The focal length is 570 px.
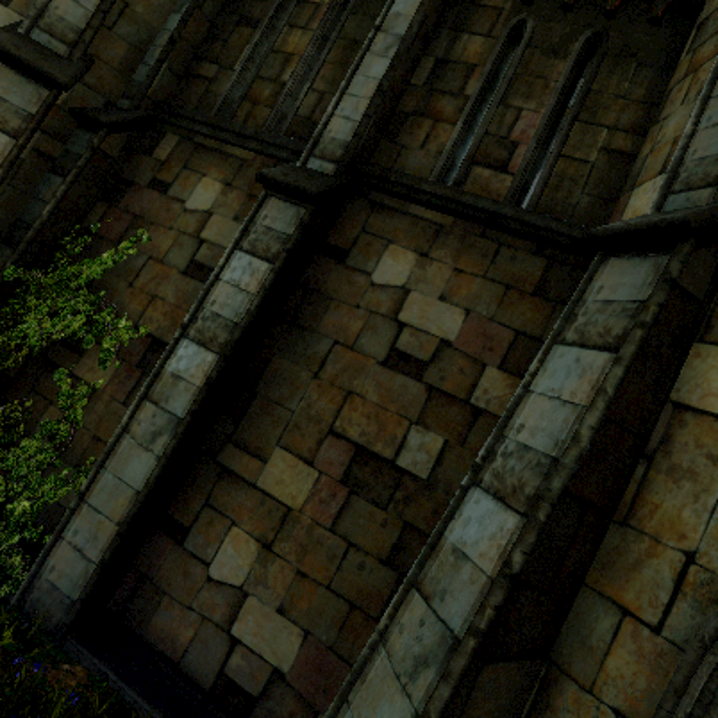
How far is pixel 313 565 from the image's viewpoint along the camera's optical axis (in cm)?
583

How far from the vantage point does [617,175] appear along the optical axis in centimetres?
582

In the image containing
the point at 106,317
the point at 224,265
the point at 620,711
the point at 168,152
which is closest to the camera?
the point at 620,711

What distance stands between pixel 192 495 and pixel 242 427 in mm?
863

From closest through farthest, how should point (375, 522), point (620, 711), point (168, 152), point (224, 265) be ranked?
1. point (620, 711)
2. point (375, 522)
3. point (224, 265)
4. point (168, 152)

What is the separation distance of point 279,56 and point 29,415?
18.9 ft

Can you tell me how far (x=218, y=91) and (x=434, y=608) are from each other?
7676mm

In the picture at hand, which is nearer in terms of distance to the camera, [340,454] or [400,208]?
[340,454]

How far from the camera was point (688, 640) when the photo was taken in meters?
2.92

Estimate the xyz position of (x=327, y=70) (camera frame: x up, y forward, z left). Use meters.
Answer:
(4.01, 7.72, 0.41)

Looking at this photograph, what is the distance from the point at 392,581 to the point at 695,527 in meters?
3.05

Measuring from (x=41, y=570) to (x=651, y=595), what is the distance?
5.77 metres

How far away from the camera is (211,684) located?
5.84m

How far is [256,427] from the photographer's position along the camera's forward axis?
6.51m

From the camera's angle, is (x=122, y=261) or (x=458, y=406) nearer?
(x=458, y=406)

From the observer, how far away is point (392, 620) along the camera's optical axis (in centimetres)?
400

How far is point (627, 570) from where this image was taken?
336 centimetres

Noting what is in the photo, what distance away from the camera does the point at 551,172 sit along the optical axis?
609cm

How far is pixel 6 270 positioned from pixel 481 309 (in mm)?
6022

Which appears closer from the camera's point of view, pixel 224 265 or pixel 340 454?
pixel 340 454

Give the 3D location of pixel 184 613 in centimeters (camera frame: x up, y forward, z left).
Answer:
(-249, 616, 167)

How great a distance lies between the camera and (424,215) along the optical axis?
6.58m

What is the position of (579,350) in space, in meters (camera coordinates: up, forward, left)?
(0.06, 3.81, -1.54)
